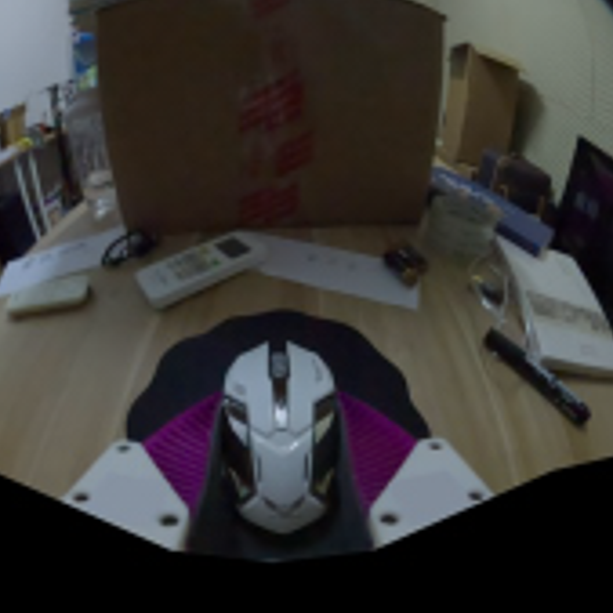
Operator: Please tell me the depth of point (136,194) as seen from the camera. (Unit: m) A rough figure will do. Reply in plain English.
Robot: Depth: 0.33 meters.
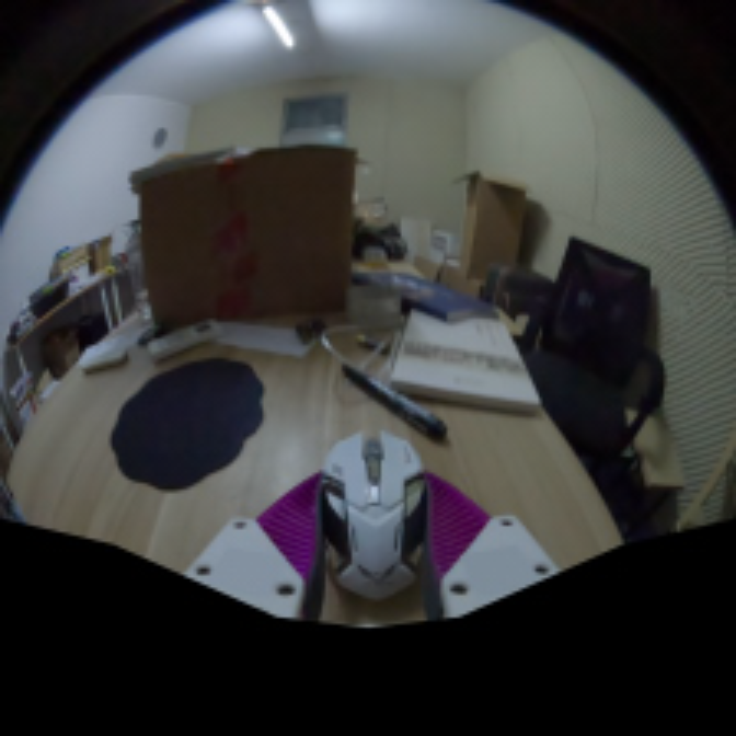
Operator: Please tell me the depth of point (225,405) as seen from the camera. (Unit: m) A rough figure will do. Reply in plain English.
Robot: Depth: 0.28 meters.
